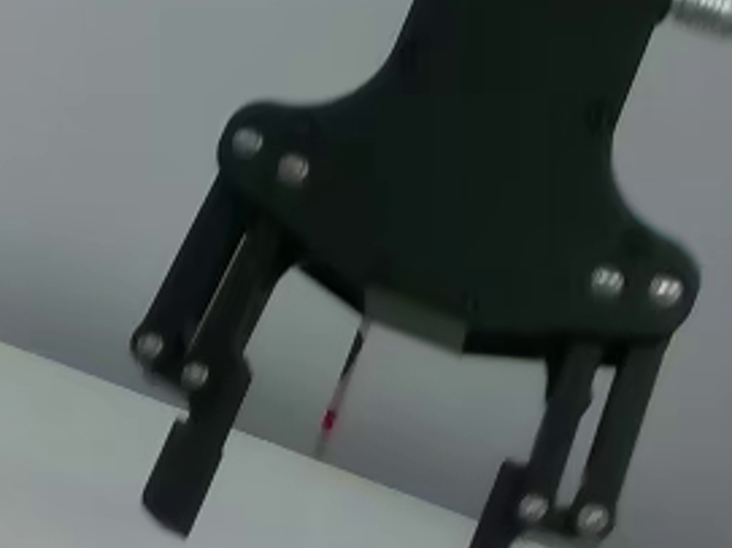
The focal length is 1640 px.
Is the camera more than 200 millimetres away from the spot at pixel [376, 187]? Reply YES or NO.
YES.
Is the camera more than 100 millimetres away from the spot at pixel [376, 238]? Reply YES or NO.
YES.
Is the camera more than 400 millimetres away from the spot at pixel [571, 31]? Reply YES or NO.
NO.
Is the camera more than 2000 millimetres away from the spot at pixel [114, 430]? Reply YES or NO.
NO.
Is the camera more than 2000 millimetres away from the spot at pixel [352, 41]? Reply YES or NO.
NO.
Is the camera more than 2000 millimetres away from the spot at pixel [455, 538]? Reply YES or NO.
NO.
